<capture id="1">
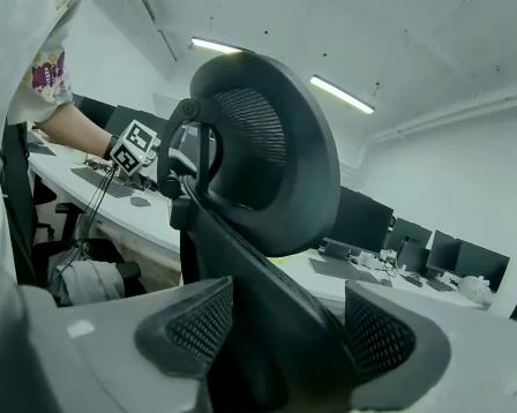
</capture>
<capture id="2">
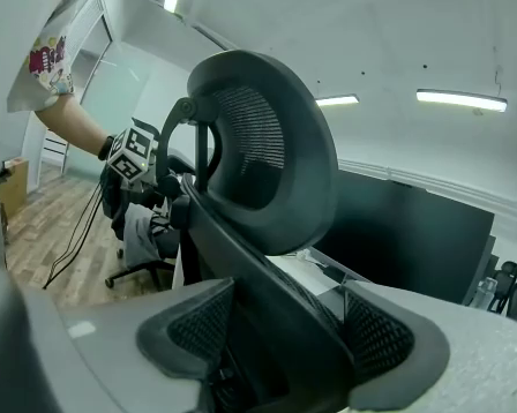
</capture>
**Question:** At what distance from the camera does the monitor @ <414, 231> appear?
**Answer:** about 0.36 m

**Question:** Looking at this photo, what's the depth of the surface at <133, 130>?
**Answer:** about 0.31 m

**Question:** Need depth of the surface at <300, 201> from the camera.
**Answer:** about 0.12 m

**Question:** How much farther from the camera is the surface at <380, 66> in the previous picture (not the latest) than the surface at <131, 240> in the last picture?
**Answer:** 0.80 m

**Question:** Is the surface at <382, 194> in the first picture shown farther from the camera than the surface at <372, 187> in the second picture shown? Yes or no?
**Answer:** yes

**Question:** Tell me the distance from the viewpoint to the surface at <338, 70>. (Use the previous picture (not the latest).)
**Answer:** about 2.11 m

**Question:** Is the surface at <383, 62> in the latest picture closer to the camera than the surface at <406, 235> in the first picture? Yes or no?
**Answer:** no

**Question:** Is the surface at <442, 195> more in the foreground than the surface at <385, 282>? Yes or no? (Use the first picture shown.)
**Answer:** no

